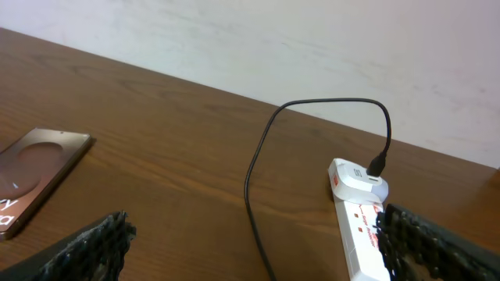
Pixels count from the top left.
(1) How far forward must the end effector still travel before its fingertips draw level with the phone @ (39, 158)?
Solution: Approx. 18.7 cm.
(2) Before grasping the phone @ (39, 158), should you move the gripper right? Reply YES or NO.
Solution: NO
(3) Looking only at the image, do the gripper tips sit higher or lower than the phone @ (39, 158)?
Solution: Lower.
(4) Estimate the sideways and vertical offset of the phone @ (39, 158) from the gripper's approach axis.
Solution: Left by 24.8 cm and down by 7.3 cm.
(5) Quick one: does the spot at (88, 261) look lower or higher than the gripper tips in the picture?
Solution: Lower.
